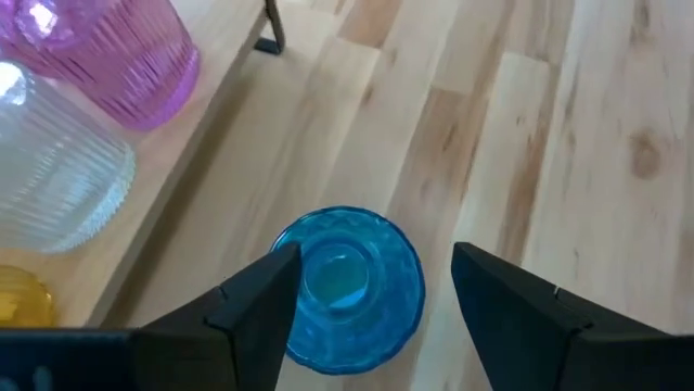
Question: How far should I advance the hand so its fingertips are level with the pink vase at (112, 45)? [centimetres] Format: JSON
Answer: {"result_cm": 7.2}

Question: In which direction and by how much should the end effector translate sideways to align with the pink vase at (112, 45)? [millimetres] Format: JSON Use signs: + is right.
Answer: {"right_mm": -116}

